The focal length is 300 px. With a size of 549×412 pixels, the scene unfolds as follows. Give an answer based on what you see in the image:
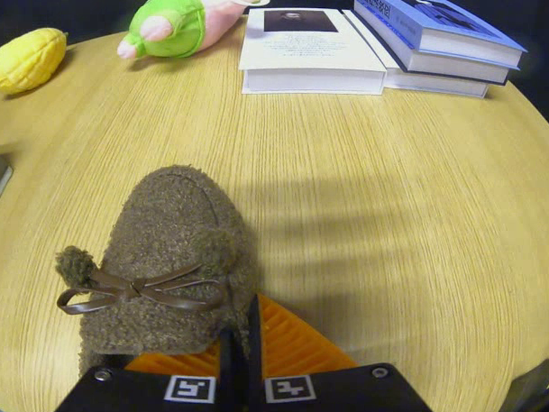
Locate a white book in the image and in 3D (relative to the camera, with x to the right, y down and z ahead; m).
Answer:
(308, 53), at (0.045, -0.203, 0.304)

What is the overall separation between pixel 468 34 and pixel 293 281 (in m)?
0.340

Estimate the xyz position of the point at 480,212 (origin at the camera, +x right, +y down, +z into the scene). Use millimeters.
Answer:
(193, 12, 229)

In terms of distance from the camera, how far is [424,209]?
9.14 inches

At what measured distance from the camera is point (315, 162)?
0.260 meters

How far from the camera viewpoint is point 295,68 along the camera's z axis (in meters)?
0.285

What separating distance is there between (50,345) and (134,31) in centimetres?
43.2

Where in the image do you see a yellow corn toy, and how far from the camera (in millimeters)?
(27, 59), 320 millimeters

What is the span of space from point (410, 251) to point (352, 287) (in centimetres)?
5.7

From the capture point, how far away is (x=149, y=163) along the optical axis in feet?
0.855

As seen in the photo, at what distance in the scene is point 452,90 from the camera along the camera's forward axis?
316 mm

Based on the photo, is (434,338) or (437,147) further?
(437,147)

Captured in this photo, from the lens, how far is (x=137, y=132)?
28.5 centimetres

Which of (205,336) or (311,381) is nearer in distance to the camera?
(311,381)

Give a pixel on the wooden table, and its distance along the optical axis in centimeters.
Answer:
(424, 220), 22.6 centimeters

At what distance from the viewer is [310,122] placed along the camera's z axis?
28.8 cm

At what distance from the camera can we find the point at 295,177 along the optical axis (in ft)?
0.825

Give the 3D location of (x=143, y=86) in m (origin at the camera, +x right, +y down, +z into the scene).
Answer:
(-0.174, -0.183, 0.339)

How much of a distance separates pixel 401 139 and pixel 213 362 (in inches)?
10.87

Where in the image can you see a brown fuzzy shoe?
[171,247]

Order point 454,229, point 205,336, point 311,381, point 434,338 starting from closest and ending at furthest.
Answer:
point 311,381 → point 205,336 → point 434,338 → point 454,229
